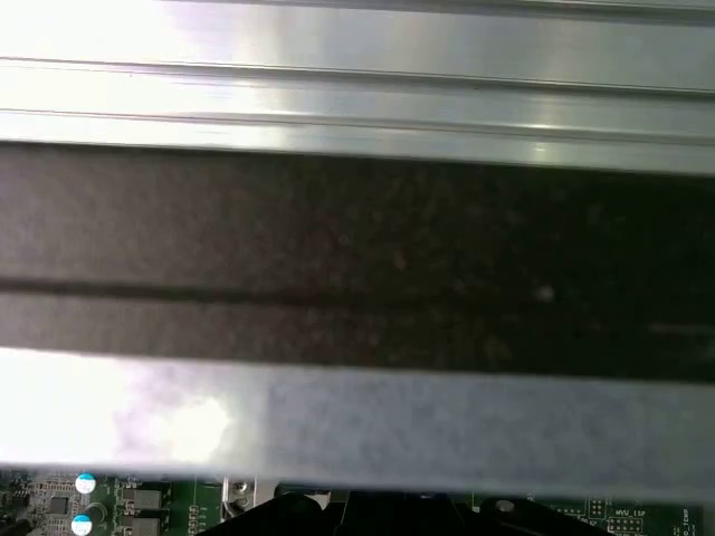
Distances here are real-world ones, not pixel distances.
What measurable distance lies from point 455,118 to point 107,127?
0.164 metres

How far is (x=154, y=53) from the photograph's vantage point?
208 millimetres

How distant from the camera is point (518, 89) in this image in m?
0.205

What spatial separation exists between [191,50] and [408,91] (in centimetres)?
10.4

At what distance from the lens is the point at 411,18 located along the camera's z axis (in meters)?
0.206

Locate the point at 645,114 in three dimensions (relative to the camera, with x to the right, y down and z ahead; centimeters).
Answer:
(13.4, -7.4, 20.3)

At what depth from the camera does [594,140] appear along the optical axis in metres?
0.204

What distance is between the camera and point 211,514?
169 millimetres

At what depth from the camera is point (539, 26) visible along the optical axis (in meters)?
0.204

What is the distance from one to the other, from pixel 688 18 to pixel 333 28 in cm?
16.4

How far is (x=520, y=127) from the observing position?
204 mm

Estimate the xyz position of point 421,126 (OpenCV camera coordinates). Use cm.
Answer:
(3.1, -6.9, 20.5)

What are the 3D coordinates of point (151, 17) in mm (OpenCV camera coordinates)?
(-97, -122, 208)

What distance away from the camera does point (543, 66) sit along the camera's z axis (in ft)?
0.667

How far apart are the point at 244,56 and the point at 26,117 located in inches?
4.25

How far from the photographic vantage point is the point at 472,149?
0.204 metres

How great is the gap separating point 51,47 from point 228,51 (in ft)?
0.280
